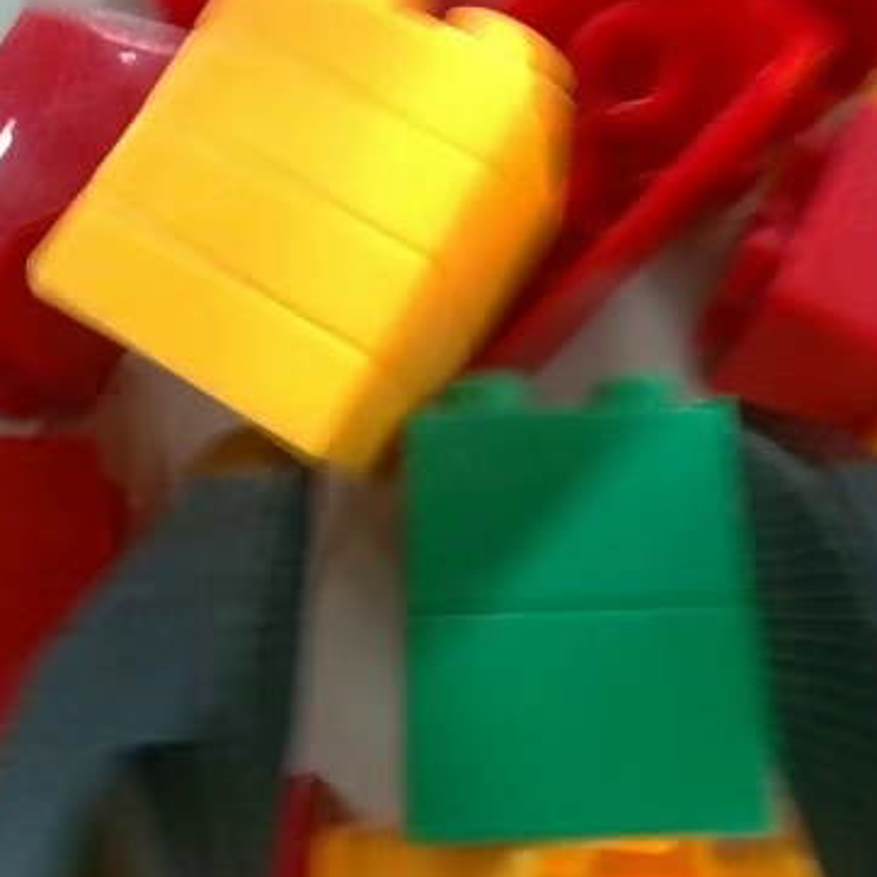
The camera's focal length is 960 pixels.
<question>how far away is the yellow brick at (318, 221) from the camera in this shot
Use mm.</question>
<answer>82 millimeters.</answer>
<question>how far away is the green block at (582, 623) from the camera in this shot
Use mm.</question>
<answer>84 millimeters.</answer>
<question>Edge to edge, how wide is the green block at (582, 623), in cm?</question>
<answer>Approximately 3 centimeters.</answer>
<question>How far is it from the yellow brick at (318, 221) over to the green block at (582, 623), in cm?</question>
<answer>Roughly 4 centimeters.</answer>
